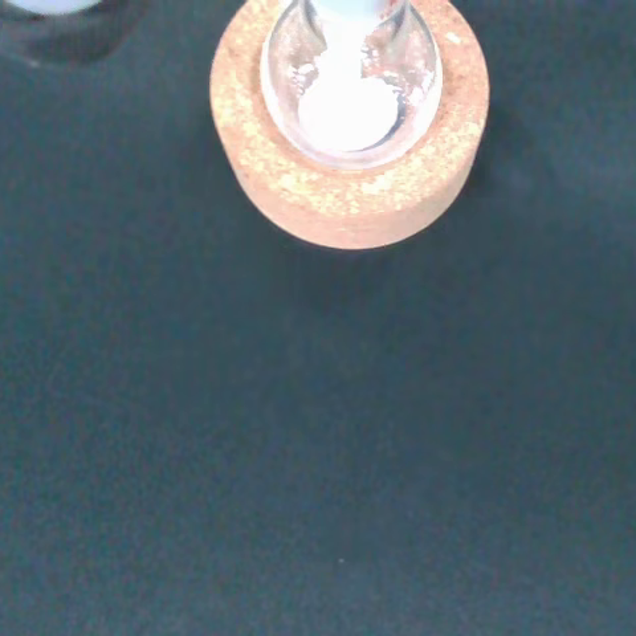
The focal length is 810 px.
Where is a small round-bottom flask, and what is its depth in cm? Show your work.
Pixel: (350, 66)
Endpoints: (261, 84), (441, 84)
Size in the image = 441 − 261 = 180 px
Physical size ≈ 5.0 cm
Distance from the camera = focal length × physical size ÷ size in the image = 810 × 5.0 ÷ 180 = 22.5 cm
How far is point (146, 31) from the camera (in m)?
0.260
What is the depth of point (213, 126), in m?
0.255
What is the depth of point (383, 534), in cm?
23.2
